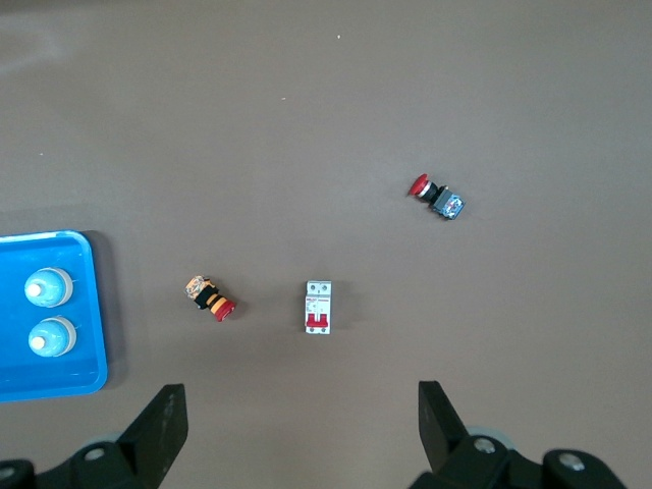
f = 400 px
Prompt: Along the viewing direction, how far away is the spot at (265, 123)?
Options: 62 cm | 148 cm | 96 cm | 40 cm
Response: 62 cm

Prompt: Please compute the straight-line distance between the spot at (159, 172) and the spot at (349, 15).
Options: 26 cm | 39 cm
Response: 39 cm

Prompt: What distance is the spot at (217, 191) from the camera at?
Options: 42 cm | 138 cm | 63 cm | 93 cm
Response: 63 cm

Prompt: Quick one: depth of the spot at (423, 471)?
Options: 171 cm | 105 cm | 64 cm
Response: 64 cm

Prompt: Distance of the spot at (220, 194) from the lens?
Options: 461 cm | 63 cm | 237 cm | 122 cm
Response: 63 cm

Prompt: Quick one: depth of the spot at (159, 172)?
Options: 63 cm | 276 cm | 30 cm | 132 cm
Response: 63 cm

Prompt: How far away does the spot at (349, 15) sit from the point where this was shot?
Options: 139 cm | 92 cm | 61 cm | 210 cm
Response: 61 cm

Prompt: What is the direct line distance between the spot at (423, 471) and the spot at (331, 120)?
Options: 59 cm | 27 cm
Response: 59 cm

